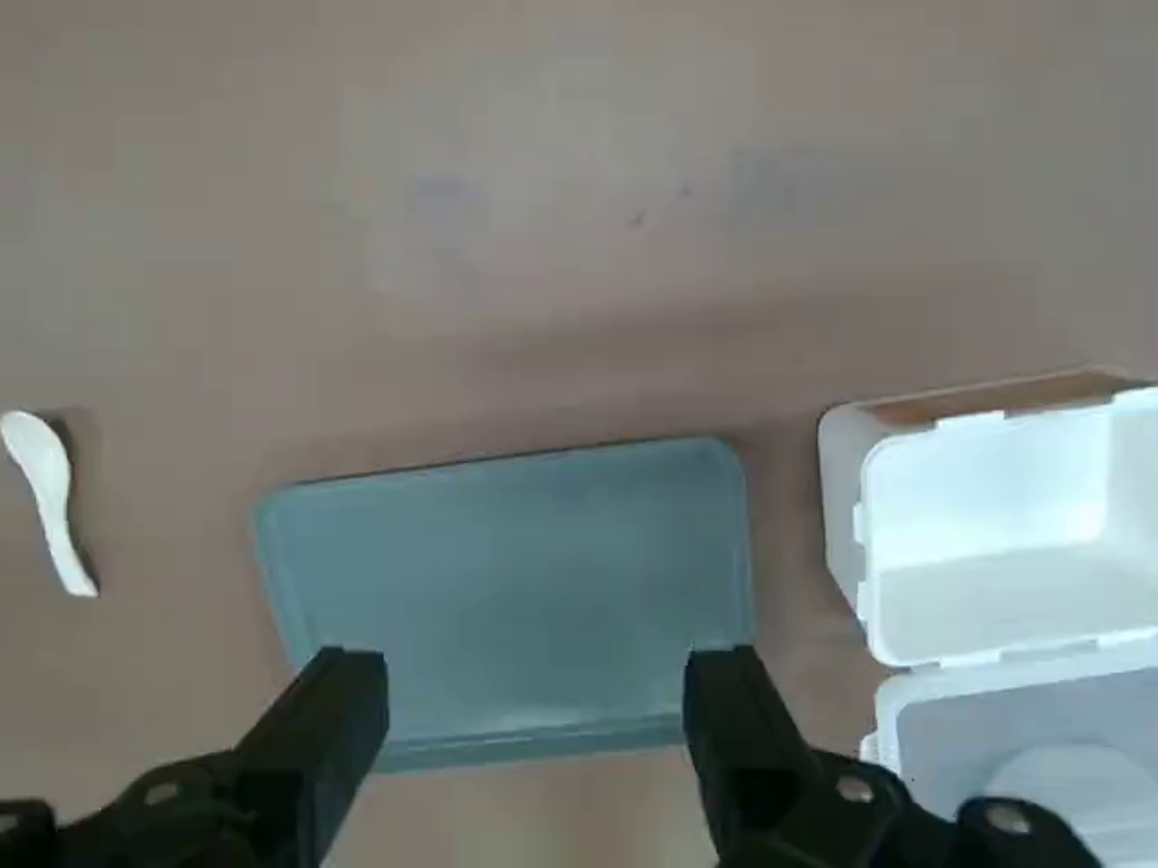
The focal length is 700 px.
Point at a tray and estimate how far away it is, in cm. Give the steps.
Pixel: (516, 586)
Edge pixels: (281, 635), (752, 582)
Size in pixels = √((752 - 281)² + (635 - 582)²) = 474 px
Physical size ≈ 35.8 cm
Depth = focal length · physical size / size in pixels = 700 · 35.8 / 474 = 52.9 cm
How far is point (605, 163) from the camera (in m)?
0.441
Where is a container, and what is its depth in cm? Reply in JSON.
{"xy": [1003, 541], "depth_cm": 50.7}
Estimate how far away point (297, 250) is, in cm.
45.5
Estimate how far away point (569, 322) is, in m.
0.469
